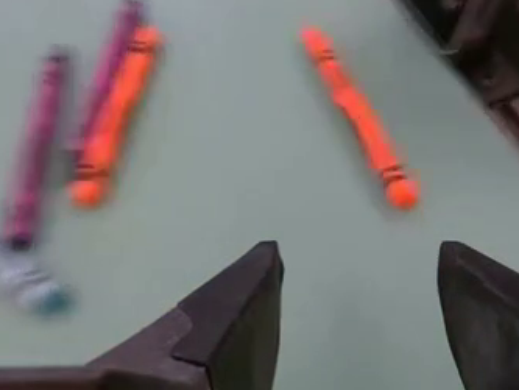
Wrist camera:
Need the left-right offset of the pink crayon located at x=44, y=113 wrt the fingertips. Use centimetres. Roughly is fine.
11 to the left
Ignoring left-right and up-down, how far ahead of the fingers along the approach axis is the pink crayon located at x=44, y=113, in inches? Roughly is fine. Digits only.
4
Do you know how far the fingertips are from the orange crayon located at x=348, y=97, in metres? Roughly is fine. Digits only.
0.10
